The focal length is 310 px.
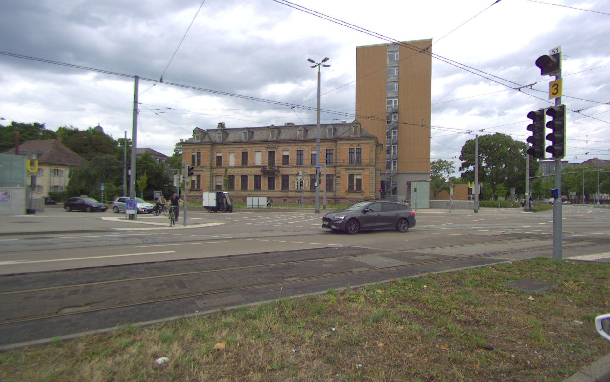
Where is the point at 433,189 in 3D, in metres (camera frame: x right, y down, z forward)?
(29.03, -0.85, 71.81)

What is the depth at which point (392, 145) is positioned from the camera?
7672 cm

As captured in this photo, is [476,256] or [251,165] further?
[251,165]

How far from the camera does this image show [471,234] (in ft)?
42.0

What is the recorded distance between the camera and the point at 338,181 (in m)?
51.6

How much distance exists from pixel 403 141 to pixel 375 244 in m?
70.5

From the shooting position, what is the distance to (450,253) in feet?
28.0

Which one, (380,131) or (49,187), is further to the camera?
(380,131)

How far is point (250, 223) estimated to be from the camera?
17685 millimetres

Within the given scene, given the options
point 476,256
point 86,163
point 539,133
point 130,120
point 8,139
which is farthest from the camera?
point 8,139

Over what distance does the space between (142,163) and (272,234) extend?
57517 mm

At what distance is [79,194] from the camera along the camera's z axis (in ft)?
191

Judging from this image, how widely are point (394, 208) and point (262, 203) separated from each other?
105ft

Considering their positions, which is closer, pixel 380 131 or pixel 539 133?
pixel 539 133

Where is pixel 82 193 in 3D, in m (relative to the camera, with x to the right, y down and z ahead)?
(-41.51, -0.04, 57.85)

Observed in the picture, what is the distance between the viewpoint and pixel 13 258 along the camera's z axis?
7.14 metres

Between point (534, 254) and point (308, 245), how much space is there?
5730mm

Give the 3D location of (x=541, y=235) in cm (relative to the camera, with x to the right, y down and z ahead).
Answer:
(986, 169, 1318)

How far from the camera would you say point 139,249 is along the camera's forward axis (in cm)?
849

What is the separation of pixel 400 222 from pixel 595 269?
8743 mm

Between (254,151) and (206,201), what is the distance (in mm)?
26342

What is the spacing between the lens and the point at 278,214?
2527cm

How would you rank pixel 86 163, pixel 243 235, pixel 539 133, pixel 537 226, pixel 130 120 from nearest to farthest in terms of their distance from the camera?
pixel 539 133 → pixel 243 235 → pixel 537 226 → pixel 130 120 → pixel 86 163
